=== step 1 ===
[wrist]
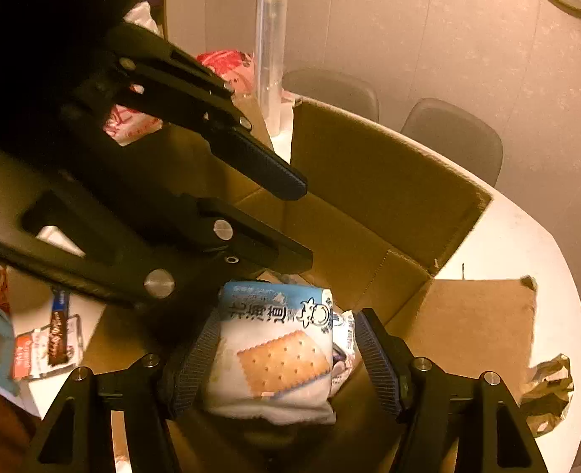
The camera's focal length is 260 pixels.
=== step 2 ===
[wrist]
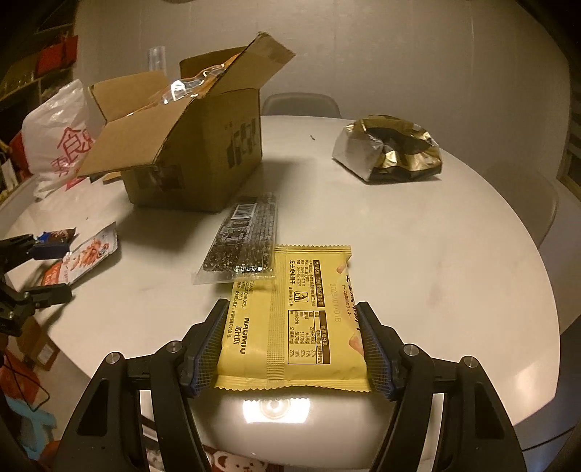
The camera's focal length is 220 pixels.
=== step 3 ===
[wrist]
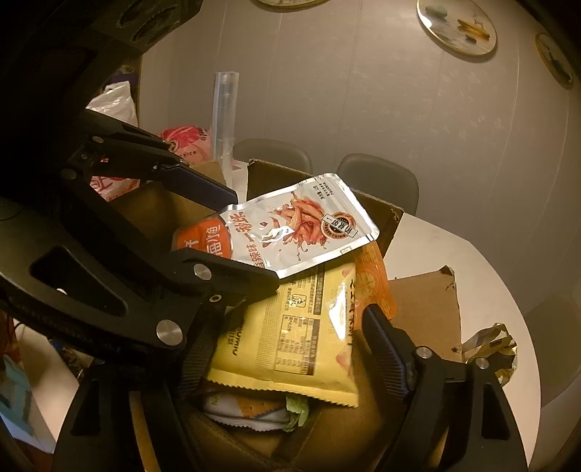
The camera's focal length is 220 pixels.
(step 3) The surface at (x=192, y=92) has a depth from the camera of 109.9 cm.
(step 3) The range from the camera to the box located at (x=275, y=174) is 17.3 cm.
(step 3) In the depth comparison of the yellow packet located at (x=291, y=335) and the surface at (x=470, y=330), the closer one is the yellow packet located at (x=291, y=335).
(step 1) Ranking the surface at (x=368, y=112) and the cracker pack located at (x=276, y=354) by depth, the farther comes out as the surface at (x=368, y=112).
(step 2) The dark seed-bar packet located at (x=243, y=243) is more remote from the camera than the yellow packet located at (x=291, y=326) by 4.9 cm.
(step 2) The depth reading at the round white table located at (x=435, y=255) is 16.8 cm.
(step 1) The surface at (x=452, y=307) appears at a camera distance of 11.5 cm.
